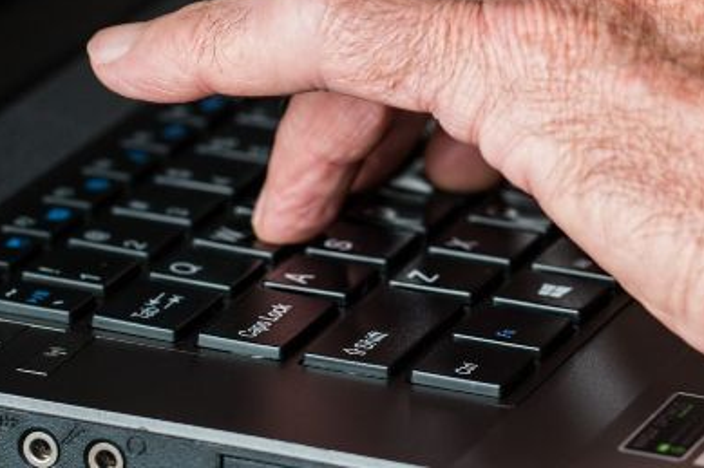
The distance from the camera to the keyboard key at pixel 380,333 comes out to 54.6 centimeters.
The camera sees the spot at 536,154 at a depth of 54.0 centimeters.
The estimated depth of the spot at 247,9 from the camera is 55.7 centimeters.
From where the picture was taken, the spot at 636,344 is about 55.4 centimeters away.
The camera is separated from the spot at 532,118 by 54.1 centimeters.
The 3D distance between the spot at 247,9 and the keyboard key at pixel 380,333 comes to 6.2 centimeters.
